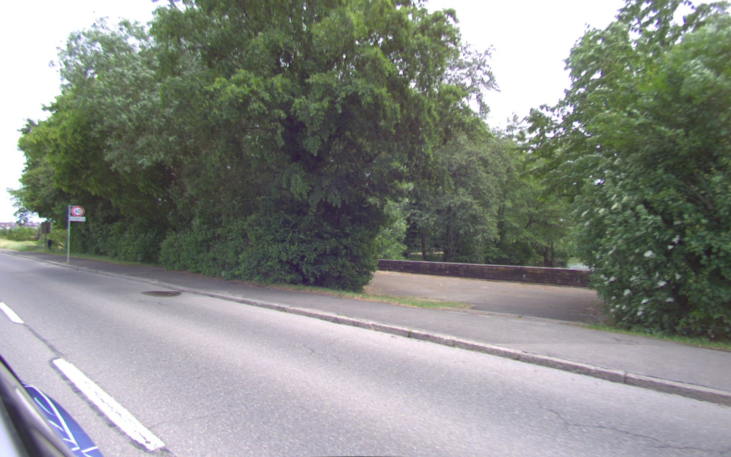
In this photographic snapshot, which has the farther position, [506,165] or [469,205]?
[506,165]

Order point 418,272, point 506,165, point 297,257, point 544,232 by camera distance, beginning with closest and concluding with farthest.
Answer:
point 297,257
point 418,272
point 506,165
point 544,232

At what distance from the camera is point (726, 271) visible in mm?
6801

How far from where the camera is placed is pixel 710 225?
6.35m

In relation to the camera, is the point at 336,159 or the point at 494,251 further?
the point at 494,251

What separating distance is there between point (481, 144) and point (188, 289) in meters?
9.80

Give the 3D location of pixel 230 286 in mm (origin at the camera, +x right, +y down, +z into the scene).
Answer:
(-3977, 1782, 11664)

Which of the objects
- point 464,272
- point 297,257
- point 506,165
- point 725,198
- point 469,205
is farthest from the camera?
point 506,165

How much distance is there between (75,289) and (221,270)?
14.4 ft

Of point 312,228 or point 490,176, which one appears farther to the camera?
point 490,176

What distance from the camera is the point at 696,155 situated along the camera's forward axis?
6.49 metres

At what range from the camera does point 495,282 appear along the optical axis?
683 inches

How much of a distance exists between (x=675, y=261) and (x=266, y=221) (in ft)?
32.7

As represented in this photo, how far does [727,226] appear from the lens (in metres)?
6.13

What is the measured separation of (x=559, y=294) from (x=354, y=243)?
7555 mm

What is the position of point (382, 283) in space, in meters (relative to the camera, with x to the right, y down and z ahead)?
(1.02, 2.44, 17.08)

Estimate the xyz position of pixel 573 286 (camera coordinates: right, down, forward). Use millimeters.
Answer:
(8655, 2331, 15393)

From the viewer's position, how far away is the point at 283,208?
1225 centimetres

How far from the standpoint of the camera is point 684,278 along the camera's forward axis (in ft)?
21.0

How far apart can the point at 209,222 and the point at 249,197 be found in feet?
12.3

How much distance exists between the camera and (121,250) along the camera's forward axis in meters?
23.5

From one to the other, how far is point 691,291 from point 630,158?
3.13 meters

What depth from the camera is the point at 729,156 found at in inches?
237
